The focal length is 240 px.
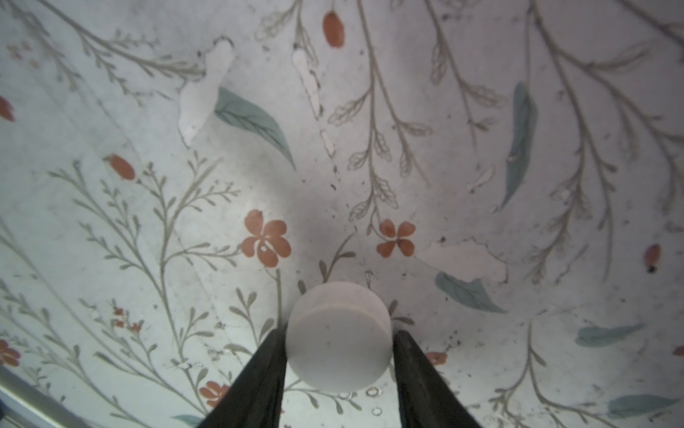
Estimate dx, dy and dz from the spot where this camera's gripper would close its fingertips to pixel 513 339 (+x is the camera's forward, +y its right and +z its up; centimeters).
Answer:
(0.1, 6.9, 0.2)

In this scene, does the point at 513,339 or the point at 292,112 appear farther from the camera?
the point at 513,339

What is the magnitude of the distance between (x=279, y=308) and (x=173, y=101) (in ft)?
0.245

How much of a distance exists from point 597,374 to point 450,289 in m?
0.078

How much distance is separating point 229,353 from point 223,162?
0.075 m

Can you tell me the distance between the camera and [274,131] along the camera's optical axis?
7.4cm

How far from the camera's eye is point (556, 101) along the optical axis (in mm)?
70

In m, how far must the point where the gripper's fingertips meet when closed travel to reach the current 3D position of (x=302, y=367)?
0.017

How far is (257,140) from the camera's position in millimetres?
75

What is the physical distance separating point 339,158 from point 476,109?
0.043m

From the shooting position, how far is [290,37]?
0.067 m

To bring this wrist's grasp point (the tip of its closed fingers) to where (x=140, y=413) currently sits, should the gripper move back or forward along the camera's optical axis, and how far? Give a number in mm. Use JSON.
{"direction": "forward", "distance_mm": 18}

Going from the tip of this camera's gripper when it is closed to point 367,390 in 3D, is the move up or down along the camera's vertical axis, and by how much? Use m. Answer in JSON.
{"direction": "down", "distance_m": 0.024}

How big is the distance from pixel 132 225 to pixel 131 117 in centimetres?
3.4

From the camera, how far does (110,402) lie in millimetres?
111

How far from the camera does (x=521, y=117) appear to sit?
0.235 feet

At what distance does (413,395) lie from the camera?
69 millimetres

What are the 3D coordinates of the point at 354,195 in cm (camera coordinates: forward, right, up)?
(8.0, 0.5, 0.4)

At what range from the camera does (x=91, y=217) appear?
0.274ft

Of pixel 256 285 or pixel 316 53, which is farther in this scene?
pixel 256 285

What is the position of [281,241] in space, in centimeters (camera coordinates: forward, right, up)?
(8.5, -2.1, -1.1)

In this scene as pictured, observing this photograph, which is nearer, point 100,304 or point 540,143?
point 540,143

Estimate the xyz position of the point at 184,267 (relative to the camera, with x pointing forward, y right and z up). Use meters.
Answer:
(0.089, -0.058, -0.020)

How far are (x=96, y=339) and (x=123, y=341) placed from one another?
11 mm

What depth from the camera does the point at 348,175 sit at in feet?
0.255
